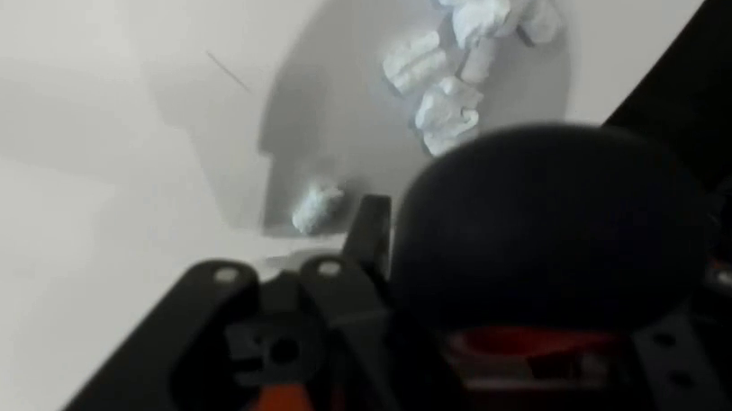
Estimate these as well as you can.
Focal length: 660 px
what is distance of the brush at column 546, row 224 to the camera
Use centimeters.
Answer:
9.7
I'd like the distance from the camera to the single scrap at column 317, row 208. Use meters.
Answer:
0.353
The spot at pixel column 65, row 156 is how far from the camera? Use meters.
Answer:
0.315
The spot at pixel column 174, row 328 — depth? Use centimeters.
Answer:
10.6
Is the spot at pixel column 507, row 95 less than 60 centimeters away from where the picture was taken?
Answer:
Yep
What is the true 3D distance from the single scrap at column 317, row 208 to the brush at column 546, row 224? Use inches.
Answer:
10.3
